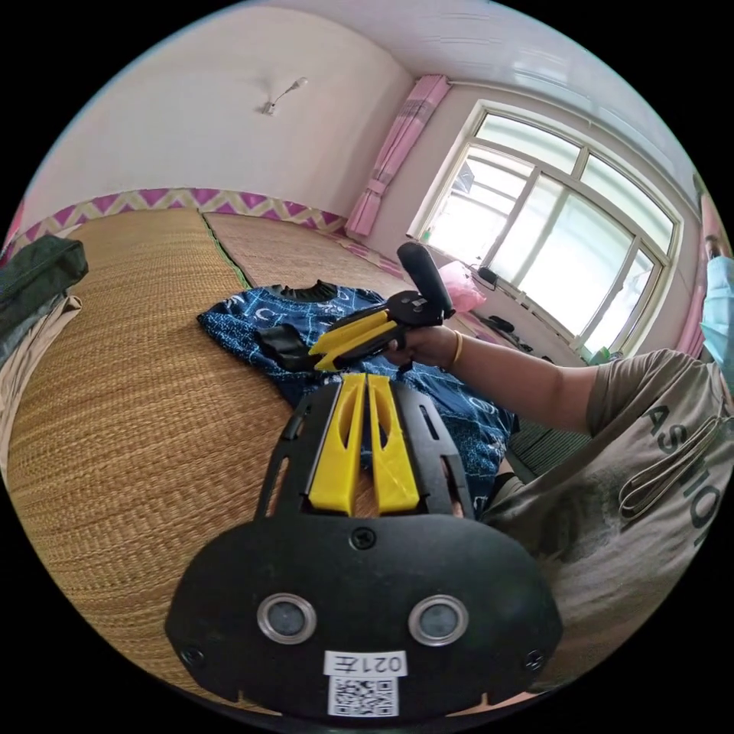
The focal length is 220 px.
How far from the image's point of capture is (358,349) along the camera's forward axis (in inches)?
9.59

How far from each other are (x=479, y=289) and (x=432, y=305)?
178.7cm

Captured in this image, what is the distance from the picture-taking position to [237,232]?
0.95 metres

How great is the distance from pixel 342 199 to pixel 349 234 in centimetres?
43.6

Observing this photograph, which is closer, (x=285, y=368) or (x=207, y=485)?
(x=207, y=485)

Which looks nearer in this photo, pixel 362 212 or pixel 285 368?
pixel 285 368

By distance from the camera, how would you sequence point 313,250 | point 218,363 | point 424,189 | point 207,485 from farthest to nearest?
point 424,189, point 313,250, point 218,363, point 207,485

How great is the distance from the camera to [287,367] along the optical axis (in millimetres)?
312

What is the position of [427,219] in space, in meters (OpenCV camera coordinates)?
(0.617, -1.621, 1.871)

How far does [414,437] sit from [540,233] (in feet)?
7.79

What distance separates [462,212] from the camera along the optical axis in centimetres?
170.9

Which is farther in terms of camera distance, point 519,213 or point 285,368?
point 519,213

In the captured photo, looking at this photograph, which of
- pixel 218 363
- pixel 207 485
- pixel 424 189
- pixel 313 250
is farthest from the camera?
pixel 424 189

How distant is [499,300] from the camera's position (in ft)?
5.28

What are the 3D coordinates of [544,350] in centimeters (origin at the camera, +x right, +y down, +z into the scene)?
(149.7, -19.9, 146.8)

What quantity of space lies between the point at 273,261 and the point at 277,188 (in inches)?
64.82

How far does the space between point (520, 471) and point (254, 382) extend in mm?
2316

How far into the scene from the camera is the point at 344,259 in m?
1.23

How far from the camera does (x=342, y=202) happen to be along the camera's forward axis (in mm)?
2051

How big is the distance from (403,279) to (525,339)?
3.821 feet

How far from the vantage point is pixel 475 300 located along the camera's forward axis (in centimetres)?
130.0

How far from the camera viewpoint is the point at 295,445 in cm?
7.9

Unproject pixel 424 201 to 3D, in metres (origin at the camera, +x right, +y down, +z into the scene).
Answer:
(0.577, -1.782, 1.767)
